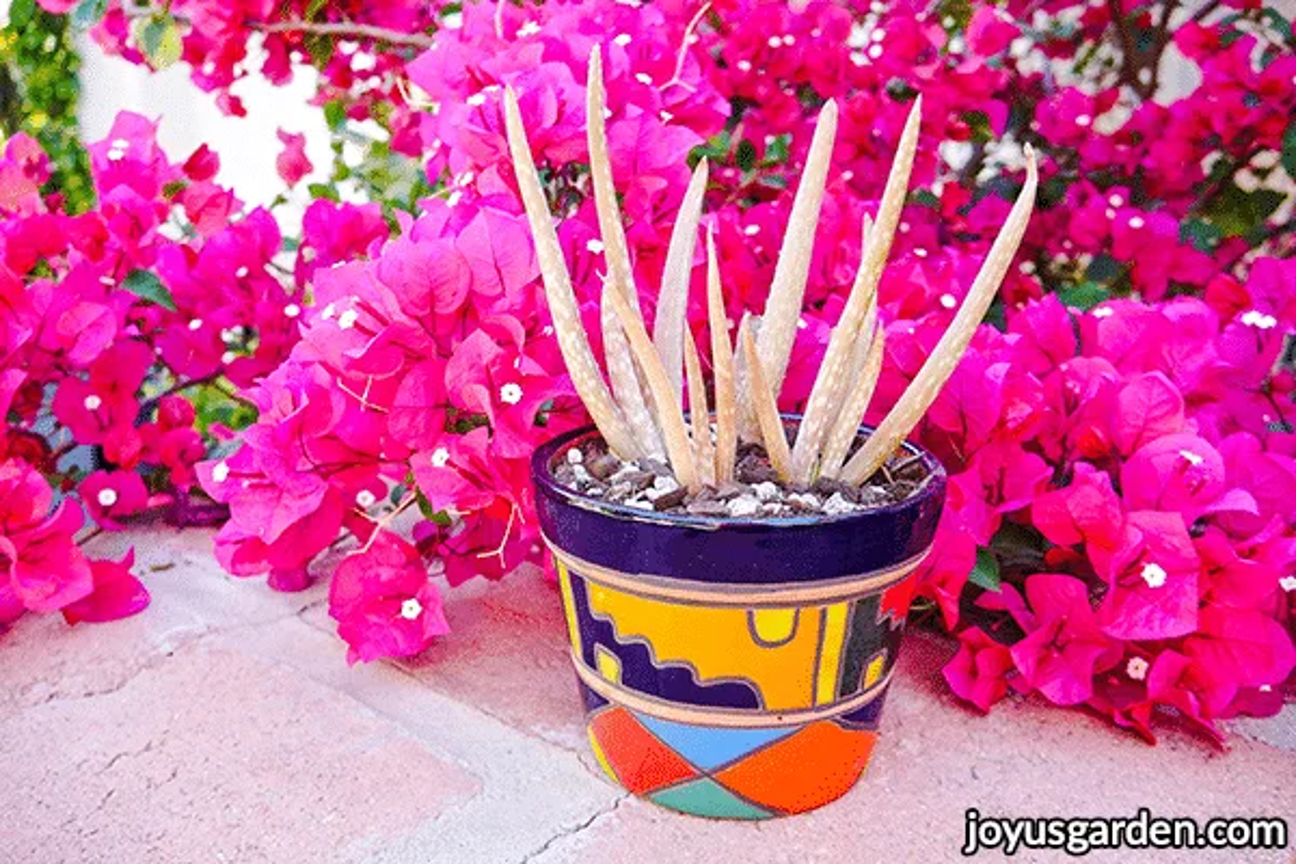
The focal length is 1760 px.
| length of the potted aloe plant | 33.4 cm. |
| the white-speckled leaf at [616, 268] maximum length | 18.3 cm. |
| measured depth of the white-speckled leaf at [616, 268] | 78.6 cm. |
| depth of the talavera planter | 73.7 cm. |
